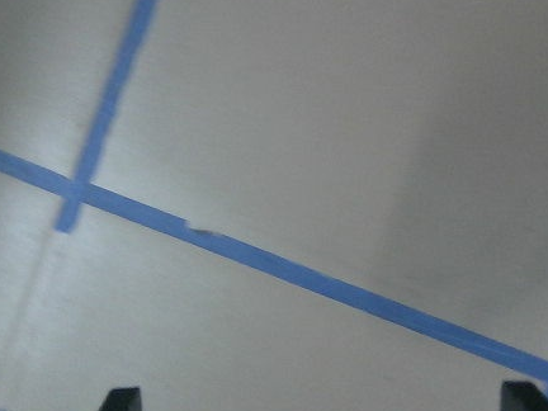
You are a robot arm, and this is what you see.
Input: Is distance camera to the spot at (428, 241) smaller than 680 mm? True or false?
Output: True.
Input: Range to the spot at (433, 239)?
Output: About 284 mm.
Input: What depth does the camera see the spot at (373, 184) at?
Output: About 282 mm.
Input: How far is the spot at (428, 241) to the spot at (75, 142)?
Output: About 178 mm.
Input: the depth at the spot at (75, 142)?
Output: About 289 mm.
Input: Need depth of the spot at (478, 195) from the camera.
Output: About 279 mm.
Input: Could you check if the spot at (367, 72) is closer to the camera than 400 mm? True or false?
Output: True.
